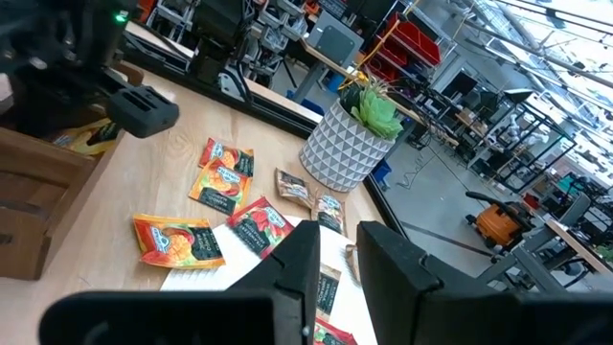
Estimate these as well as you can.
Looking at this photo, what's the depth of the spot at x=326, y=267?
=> 0.363 m
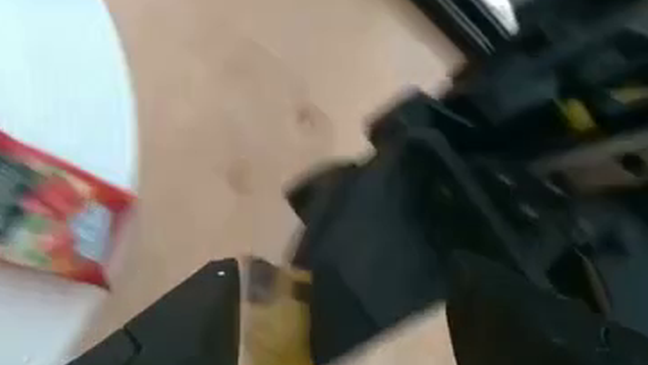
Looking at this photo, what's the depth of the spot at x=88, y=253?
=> 0.255 m
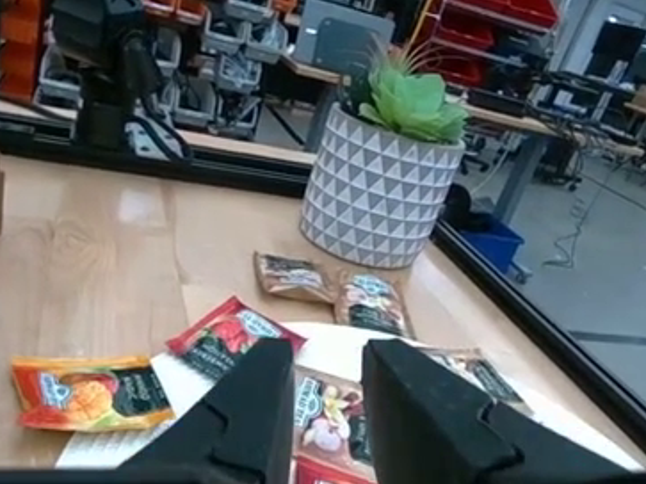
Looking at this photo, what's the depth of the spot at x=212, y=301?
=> 0.411 m
